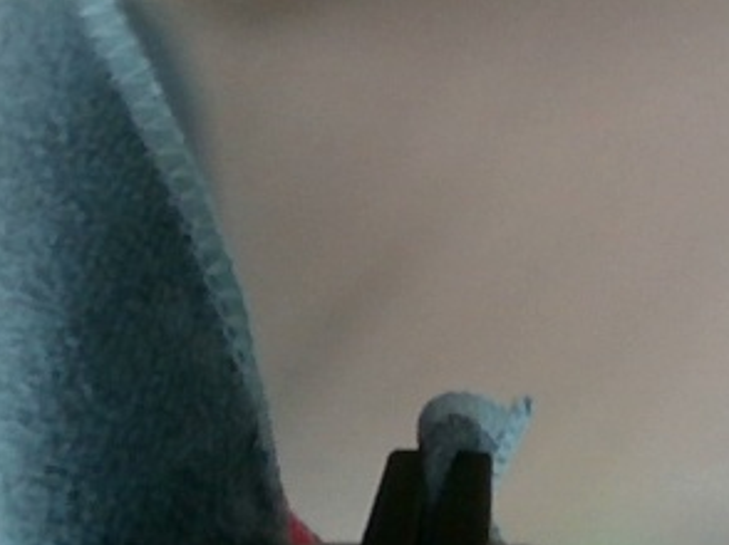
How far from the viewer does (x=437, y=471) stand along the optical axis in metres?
0.154

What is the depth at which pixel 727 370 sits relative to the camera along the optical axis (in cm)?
44.1

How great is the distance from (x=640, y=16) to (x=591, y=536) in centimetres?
34.1

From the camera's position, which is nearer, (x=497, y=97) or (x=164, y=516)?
(x=164, y=516)

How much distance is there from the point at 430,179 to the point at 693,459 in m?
0.237

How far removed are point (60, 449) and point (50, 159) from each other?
2.30 inches

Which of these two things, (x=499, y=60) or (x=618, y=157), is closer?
(x=499, y=60)

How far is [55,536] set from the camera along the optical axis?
19.4 centimetres

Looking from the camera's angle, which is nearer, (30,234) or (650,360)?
(30,234)

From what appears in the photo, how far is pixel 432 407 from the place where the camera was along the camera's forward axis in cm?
18.7

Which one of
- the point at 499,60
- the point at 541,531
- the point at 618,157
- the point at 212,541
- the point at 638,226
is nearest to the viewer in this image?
the point at 212,541

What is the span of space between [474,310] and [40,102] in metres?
0.243

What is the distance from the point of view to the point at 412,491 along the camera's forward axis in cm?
15.0

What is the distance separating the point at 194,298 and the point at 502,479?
0.350 meters

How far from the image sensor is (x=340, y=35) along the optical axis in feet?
1.048

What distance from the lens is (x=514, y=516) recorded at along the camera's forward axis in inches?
21.13

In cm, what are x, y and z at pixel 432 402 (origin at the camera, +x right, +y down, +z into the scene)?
(1.3, 2.5, 18.8)

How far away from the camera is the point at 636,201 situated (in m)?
0.367

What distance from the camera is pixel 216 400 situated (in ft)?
0.613

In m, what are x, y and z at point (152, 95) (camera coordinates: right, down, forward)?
(-0.044, -0.037, 0.207)

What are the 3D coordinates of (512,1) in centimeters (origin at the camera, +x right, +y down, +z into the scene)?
(4.8, -8.9, 30.6)

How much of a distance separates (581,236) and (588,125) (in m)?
0.057

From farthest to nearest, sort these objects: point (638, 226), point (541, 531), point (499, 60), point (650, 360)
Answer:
point (541, 531) → point (650, 360) → point (638, 226) → point (499, 60)
